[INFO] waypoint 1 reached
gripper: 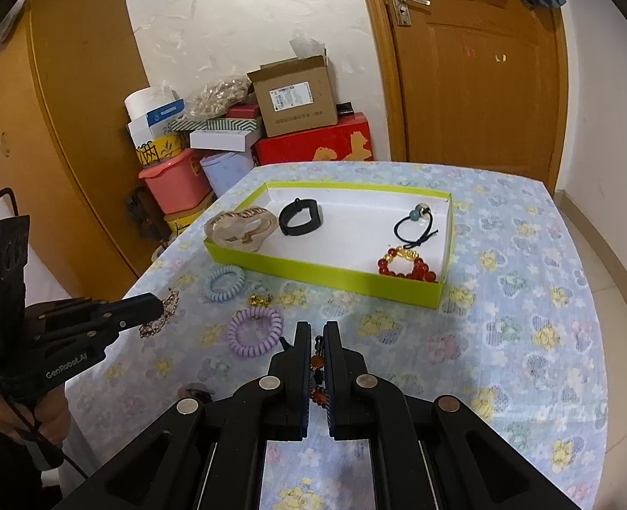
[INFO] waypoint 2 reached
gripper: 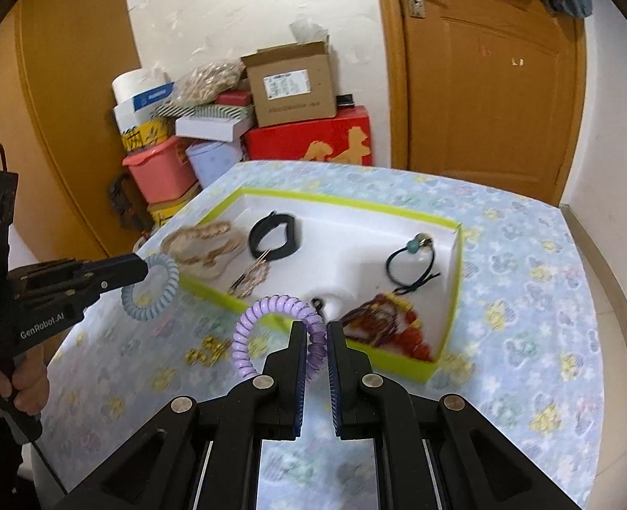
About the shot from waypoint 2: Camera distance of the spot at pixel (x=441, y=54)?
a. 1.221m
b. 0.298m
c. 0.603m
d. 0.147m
c
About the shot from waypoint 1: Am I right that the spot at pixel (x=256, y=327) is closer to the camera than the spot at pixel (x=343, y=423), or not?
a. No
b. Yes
a
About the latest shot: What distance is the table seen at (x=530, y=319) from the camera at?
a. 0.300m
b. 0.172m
b
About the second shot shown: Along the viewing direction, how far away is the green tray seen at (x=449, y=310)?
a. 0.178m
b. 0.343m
a
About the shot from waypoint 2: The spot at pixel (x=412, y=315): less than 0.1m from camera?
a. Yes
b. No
b
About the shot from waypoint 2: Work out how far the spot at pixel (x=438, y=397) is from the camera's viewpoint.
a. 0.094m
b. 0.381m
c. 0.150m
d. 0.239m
c
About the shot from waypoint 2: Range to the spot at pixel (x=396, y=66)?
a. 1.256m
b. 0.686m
b
